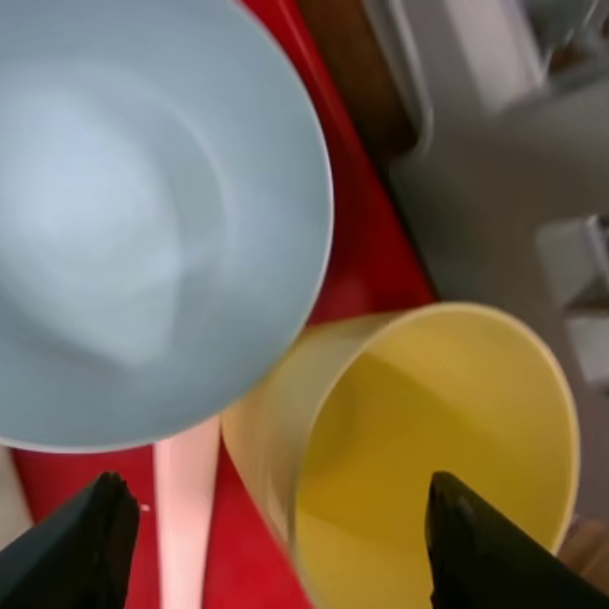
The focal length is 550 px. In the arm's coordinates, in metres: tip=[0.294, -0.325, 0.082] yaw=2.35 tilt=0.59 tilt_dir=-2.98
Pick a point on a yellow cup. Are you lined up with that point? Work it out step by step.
Yellow cup: pixel (433, 457)
Spot straight below the gripper: (271, 496)
Gap right in the image ≈ 0.063 m
Gap up in the image ≈ -0.007 m (measured parallel to the ground, though from here the point appears above the landing spot)
Image right, in the arm's axes = (cos(yaw), sin(yaw)) = (cos(2.35), sin(2.35)) = (-0.703, 0.711)
Image up, in the arm's axes = (-sin(yaw), cos(yaw)) = (-0.711, -0.703)
Move = gap right × image right + gap up × image up = 0.063 × (-0.703, 0.711) + (-0.007) × (-0.711, -0.703) = (-0.039, 0.050) m
Target = tip + move = (0.294, -0.325) + (-0.039, 0.050) = (0.255, -0.275) m
Length of the move = √((-0.039)² + 0.050²) = 0.063 m
Lined up (within 0.02 m)? 0.063 ≥ 0.02, so no
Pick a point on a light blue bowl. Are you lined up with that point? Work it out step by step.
Light blue bowl: pixel (61, 202)
Spot straight below the gripper: (271, 496)
Gap right in the image ≈ -0.036 m
Gap up in the image ≈ 0.064 m
Image right, in the arm's axes = (cos(yaw), sin(yaw)) = (cos(2.35), sin(2.35)) = (-0.703, 0.711)
Image up, in the arm's axes = (-sin(yaw), cos(yaw)) = (-0.711, -0.703)
Move = gap right × image right + gap up × image up = -0.036 × (-0.703, 0.711) + 0.064 × (-0.711, -0.703) = (-0.020, -0.071) m
Target = tip + move = (0.294, -0.325) + (-0.020, -0.071) = (0.274, -0.396) m
Length of the move = √((-0.020)² + (-0.071)²) = 0.074 m
Lined up (within 0.02 m)? 0.074 ≥ 0.02, so no
